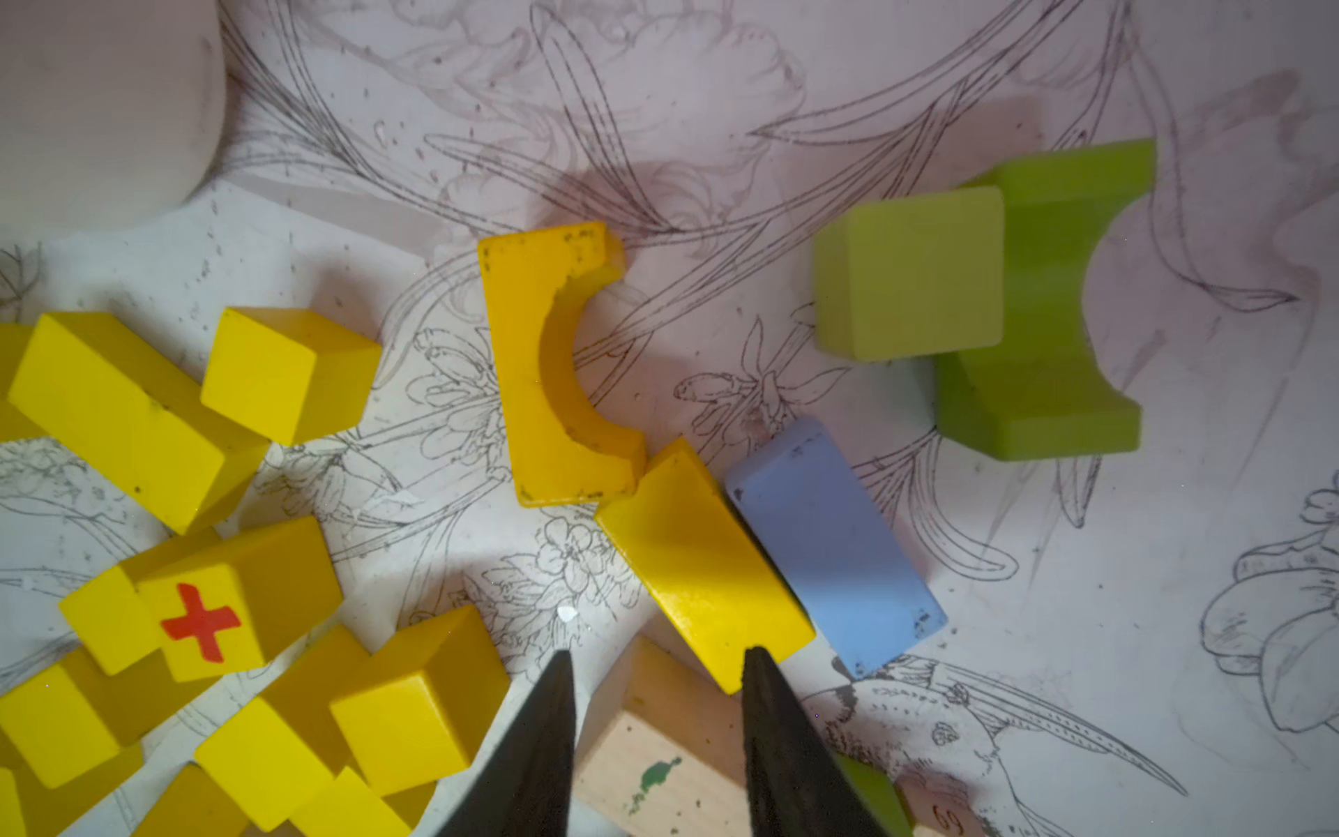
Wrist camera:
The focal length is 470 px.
[request] Suppose a hand passes sideways just in front of the lens, blocking the blue block at (806, 507) later than the yellow arch block at (579, 460). From which side, right or left, did it enter? Answer in JSON.
[reply] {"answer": "left"}
[request] Suppose something hits the yellow arch block at (579, 460) on the side opposite the blue block at (806, 507). Does the yellow arch block at (579, 460) move right or left in the image? Answer in JSON.
[reply] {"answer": "right"}
